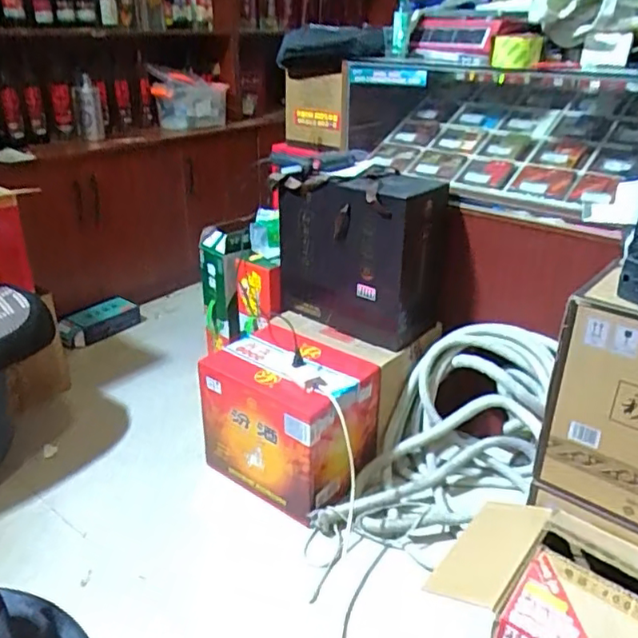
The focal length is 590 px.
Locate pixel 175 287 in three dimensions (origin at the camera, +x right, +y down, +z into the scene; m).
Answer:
(-0.535, -0.118, 2.202)

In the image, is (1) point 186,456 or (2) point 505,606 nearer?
(2) point 505,606

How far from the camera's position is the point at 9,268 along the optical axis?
1.41 meters

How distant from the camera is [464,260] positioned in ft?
4.41

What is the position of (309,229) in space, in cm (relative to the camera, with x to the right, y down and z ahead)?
(-2.1, -20.1, 133.6)

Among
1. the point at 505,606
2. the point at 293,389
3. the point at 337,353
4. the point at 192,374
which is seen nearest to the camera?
the point at 505,606

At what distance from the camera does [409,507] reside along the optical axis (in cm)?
126.8

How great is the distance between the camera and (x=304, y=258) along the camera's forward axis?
139.9 centimetres

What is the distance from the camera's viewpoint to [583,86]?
4.085 feet

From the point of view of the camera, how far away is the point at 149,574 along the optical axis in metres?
1.12

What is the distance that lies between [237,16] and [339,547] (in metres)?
1.82

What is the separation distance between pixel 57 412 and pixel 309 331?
72.8 cm

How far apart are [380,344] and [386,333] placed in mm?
34

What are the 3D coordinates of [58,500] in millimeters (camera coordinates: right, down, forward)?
(-560, 390, 1273)

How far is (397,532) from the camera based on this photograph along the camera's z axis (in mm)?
1196

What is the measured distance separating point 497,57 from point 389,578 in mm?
994

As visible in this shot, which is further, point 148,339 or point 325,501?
point 148,339

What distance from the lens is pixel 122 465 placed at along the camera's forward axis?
1386 mm

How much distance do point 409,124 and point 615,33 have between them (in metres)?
0.52

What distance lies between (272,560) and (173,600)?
19.3cm

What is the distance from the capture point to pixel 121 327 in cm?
193.9

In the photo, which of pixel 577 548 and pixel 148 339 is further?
pixel 148 339

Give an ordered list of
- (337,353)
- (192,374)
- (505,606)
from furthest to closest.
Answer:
1. (192,374)
2. (337,353)
3. (505,606)
